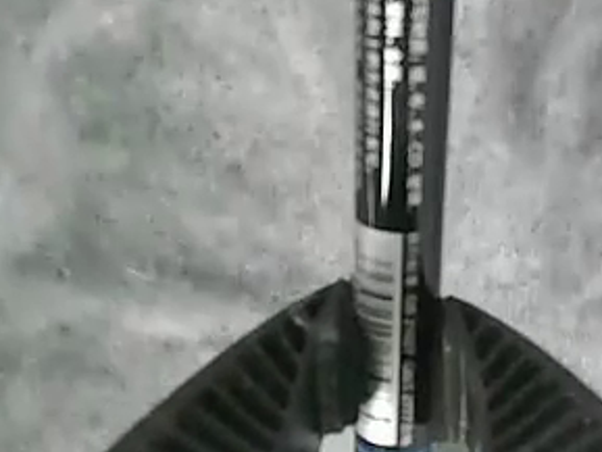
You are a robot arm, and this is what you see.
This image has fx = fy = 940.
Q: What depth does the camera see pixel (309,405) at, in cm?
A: 11.5 cm, roughly.
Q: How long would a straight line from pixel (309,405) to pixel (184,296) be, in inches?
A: Straight line: 2.5 in.
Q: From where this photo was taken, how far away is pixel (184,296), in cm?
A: Roughly 17.4 cm from the viewpoint.
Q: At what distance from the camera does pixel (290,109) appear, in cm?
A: Looks like 15.2 cm.
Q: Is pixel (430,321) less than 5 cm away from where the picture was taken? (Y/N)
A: N
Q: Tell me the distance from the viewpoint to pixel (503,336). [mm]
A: The depth is 120 mm.
